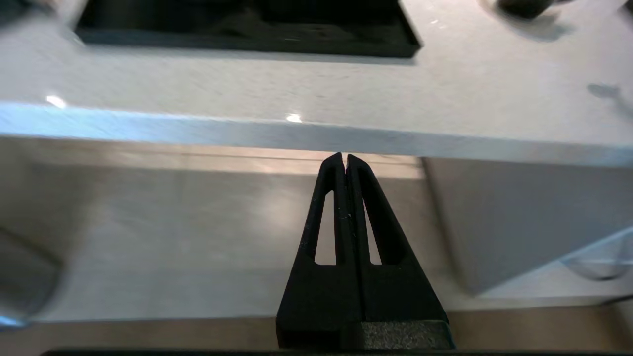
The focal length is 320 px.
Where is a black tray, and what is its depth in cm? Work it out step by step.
Location: (218, 23)
Opposite edges: (80, 18), (411, 30)
Span in pixels = sqrt((411 - 80)**2 + (30 - 18)**2) = 331 px
Actual span ~ 36.3 cm
Depth = focal length * actual span / span in pixels = 320 * 36.3 / 331 = 35.1 cm
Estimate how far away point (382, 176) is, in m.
1.357
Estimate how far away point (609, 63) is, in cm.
43.7
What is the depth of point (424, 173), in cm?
138.7
